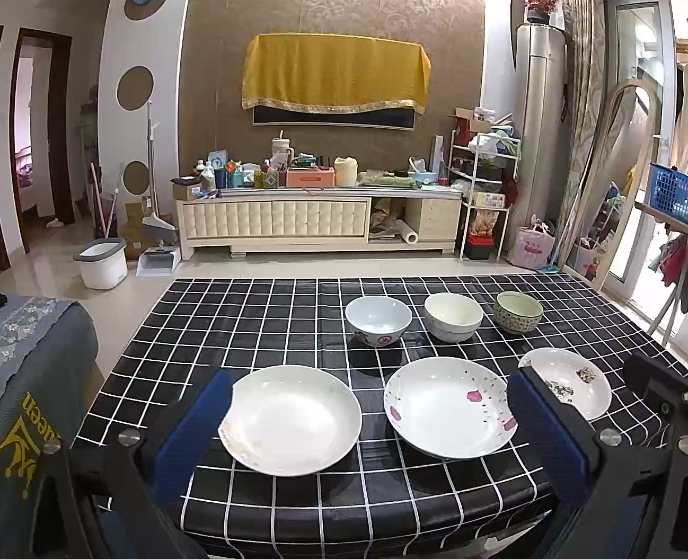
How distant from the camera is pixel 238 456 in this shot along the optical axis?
1.035 ft

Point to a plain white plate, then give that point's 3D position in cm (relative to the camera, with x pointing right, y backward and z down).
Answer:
(291, 419), at (-7.0, -39.2, 18.2)

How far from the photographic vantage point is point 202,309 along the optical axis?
626 mm

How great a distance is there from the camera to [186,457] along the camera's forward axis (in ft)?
0.26

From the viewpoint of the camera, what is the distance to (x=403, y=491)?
306 mm

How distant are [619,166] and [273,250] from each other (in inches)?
109.66

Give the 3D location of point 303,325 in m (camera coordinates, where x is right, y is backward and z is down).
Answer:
(-0.076, -0.600, 0.086)

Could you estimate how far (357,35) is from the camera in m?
1.65

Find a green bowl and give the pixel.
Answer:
(518, 311)

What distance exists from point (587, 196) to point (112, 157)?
3364mm

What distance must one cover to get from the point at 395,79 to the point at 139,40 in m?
1.82

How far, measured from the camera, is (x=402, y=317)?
0.56 meters

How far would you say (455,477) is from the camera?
12.55 inches

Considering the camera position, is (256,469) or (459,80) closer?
(256,469)

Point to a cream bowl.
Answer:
(453, 317)

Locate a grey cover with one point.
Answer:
(8, 396)

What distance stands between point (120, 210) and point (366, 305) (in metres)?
2.12

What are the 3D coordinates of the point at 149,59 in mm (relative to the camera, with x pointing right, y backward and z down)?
(-1353, -1516, -1455)

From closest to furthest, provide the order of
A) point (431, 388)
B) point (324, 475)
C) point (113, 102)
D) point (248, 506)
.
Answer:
point (248, 506), point (324, 475), point (431, 388), point (113, 102)

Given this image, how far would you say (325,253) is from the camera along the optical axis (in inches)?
78.54

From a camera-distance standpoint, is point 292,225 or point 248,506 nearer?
point 248,506
